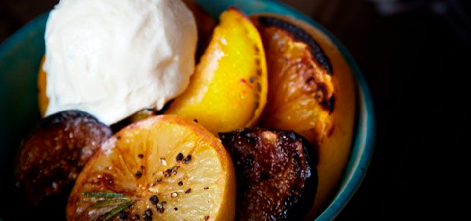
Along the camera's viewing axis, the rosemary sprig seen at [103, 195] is 0.258 metres out.
